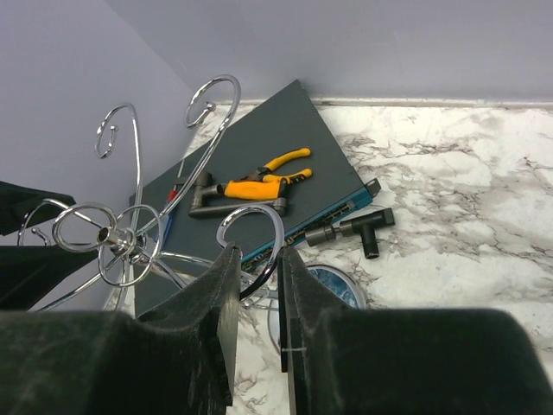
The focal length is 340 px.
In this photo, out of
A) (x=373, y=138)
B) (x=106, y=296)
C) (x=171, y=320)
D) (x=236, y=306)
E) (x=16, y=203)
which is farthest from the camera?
(x=106, y=296)

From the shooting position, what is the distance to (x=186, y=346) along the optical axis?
62 mm

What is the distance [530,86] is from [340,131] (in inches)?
10.82

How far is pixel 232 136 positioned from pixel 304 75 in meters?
0.176

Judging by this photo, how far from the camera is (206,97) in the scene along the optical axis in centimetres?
83.7

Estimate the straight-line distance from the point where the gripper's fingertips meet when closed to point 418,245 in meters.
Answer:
0.358

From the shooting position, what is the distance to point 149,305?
578mm

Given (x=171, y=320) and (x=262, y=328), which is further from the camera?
(x=262, y=328)

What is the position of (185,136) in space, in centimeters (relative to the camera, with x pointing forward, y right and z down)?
(84.0, -23.3, -18.3)

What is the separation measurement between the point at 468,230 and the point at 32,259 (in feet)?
1.504

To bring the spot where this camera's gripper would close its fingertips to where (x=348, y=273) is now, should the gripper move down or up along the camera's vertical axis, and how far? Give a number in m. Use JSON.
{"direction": "down", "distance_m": 0.070}

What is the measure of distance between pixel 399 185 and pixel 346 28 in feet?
0.799

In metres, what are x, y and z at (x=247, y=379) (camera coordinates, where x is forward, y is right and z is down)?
(0.485, -0.046, 0.243)

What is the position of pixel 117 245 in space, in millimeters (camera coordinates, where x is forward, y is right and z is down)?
(208, -99, 22)

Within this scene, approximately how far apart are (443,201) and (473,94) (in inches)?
7.02

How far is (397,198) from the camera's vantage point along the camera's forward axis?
49.2 cm

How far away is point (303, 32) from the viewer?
1.743ft

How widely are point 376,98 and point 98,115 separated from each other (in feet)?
1.764

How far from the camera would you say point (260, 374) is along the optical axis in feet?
1.570

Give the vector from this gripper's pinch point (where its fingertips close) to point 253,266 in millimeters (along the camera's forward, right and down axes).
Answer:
(397, -35, 72)

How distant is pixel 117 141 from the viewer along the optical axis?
27.95 inches

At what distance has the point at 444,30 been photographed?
0.432 meters

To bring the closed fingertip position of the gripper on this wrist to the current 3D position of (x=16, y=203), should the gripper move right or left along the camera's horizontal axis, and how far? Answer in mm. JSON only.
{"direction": "left", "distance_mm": 214}

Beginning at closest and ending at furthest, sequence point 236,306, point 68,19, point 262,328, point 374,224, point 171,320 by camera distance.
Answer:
point 171,320 < point 236,306 < point 374,224 < point 262,328 < point 68,19

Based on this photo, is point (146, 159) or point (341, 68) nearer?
point (341, 68)

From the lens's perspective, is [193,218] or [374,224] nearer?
[374,224]

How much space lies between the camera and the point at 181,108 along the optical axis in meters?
0.819
